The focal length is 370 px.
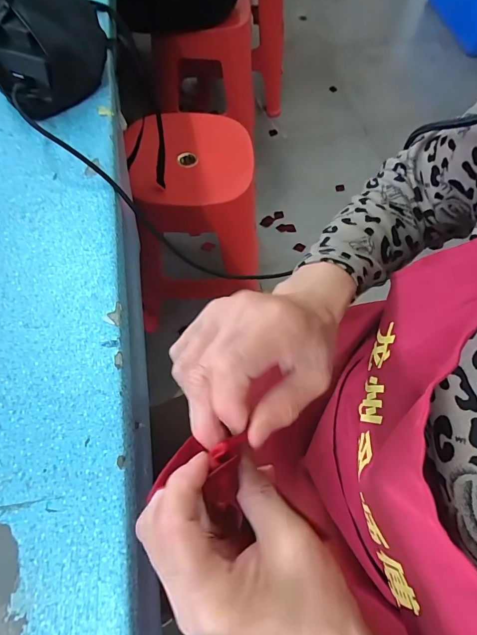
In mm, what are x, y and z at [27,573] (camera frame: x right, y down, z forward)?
(-142, 172, 243)

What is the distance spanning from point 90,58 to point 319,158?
133.3cm

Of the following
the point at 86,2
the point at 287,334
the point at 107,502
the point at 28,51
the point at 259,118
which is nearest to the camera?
the point at 287,334

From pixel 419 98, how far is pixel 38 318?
2.016 m

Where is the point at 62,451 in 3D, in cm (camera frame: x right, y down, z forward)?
(-13.5, 10.4, 28.3)

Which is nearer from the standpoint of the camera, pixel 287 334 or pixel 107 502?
pixel 287 334

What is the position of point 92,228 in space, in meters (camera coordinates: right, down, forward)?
(-0.147, -0.088, 0.387)

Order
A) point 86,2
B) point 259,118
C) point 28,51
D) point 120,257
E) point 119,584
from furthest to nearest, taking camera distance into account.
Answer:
point 259,118
point 86,2
point 28,51
point 120,257
point 119,584

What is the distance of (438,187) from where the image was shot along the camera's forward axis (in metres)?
0.294

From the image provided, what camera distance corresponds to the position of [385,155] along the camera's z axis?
166.5cm

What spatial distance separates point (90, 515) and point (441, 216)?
35.5 centimetres

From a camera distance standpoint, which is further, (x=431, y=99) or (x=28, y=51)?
(x=431, y=99)

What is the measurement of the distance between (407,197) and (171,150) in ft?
2.106

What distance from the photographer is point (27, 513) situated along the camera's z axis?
26.1 centimetres

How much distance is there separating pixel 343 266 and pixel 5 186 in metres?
0.367

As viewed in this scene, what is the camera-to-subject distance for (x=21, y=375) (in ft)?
1.020

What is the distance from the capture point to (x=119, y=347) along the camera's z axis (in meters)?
0.327

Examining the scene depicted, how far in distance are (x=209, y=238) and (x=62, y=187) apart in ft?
2.920

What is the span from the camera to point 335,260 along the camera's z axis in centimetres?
27.8

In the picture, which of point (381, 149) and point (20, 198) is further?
point (381, 149)

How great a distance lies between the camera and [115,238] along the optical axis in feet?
1.258

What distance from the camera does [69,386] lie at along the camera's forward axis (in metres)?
0.308

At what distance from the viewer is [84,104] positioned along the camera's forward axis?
475 millimetres
